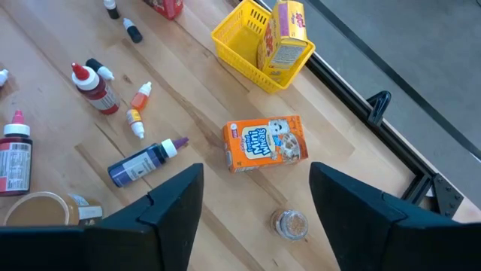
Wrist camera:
> If the end effector wanted to touch the yellow basket near <237, 35>, how should it shift along each of its own axes, in cm? Leave out the unit. Positive means right and down and forward.
(-1.4, -6.7, 40.6)
> Before grasping the small jar near <288, 219>, should you move the gripper right?
yes
> How far is the yellow box near <282, 44> laterally from where the fingertips are, in cm? Leave out the unit. Count right as positive.
5.0
> From where this photo was taken, how far away is the orange box near <264, 141>, in cm? Leave out the unit.
37.6
> The small jar near <288, 219> — how far ahead of the fingertips along the approach axis, in cm? Leave out the unit.
17.8
> how far till the fingertips are even with the yellow box near <282, 44>
(in cm) Leave out the unit.
26.7
